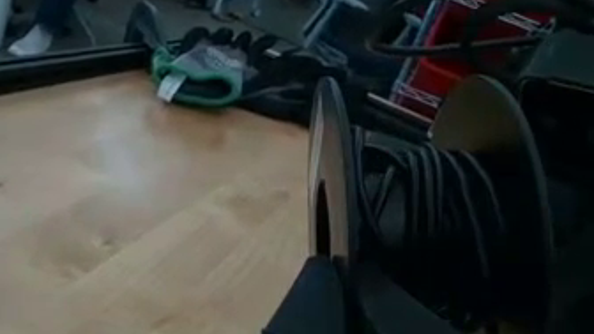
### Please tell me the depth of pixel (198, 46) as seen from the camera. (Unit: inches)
23.8 inches.

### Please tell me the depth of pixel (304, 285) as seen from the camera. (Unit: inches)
3.6 inches.

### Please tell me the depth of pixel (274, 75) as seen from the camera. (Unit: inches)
24.3 inches.

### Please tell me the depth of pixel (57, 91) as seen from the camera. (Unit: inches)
17.9 inches.

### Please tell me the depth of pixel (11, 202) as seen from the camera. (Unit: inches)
11.8 inches.

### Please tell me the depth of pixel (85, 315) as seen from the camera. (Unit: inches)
9.6 inches.

